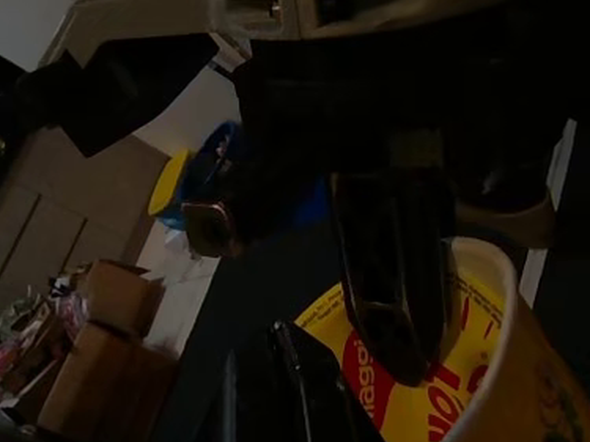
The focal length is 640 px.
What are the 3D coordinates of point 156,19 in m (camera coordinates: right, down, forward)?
(-0.038, -0.055, 0.179)

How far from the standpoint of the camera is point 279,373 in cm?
8.8

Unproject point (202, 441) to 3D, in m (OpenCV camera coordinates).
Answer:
(-0.012, 0.028, 0.079)

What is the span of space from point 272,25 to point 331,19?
1.4 centimetres

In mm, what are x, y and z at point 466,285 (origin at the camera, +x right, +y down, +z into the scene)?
(51, 19, 195)

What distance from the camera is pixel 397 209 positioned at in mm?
186

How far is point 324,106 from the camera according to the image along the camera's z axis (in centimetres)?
17.2

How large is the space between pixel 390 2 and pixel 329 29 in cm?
1.4

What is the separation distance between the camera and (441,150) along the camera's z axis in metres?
0.187

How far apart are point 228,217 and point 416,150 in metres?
0.055

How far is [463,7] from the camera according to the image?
146 mm

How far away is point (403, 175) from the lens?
18.5 cm

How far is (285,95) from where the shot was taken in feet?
0.570

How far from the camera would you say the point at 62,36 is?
209mm

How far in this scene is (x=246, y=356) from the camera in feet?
0.303
